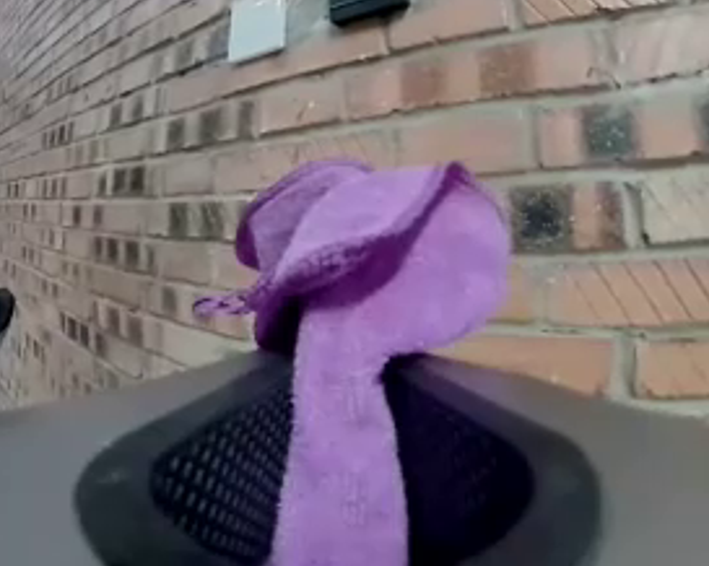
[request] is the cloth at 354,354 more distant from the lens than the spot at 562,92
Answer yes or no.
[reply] no
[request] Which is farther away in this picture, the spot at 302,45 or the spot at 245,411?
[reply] the spot at 302,45
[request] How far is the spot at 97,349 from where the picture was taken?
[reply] 71.2 cm
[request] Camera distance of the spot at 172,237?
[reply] 53.4 cm
